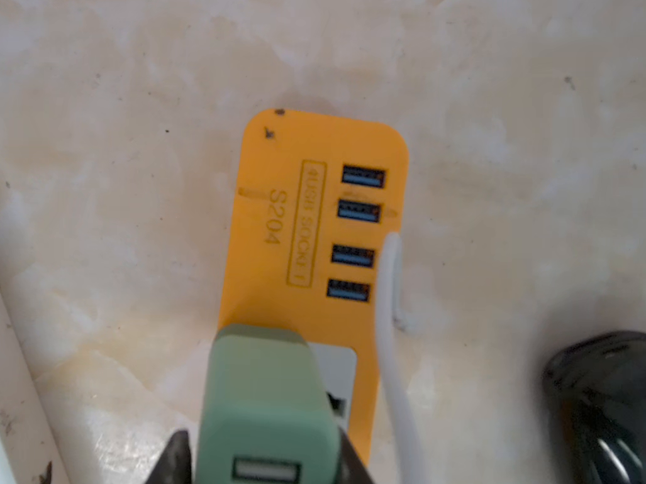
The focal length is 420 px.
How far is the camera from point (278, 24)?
5.84 inches

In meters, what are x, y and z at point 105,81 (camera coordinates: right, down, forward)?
(-0.078, -0.054, 0.139)

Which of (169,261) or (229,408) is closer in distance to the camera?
(229,408)

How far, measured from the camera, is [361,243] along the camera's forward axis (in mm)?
126

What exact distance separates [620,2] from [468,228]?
95mm

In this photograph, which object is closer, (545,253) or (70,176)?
(70,176)

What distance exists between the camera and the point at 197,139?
0.15 metres

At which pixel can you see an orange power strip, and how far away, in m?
[319, 222], 0.124 m

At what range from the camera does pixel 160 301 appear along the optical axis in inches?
5.78

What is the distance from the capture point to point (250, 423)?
0.08 m

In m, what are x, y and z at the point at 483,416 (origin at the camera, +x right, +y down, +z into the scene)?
(0.057, 0.059, 0.170)

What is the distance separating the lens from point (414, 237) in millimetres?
162

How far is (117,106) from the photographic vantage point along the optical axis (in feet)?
0.46

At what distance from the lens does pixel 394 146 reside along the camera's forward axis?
12.6cm

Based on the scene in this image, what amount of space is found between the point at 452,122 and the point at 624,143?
0.06m

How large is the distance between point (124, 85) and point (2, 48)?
4.5 cm

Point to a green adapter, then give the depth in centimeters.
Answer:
(268,429), 7.8 centimeters

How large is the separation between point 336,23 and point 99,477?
17.7cm
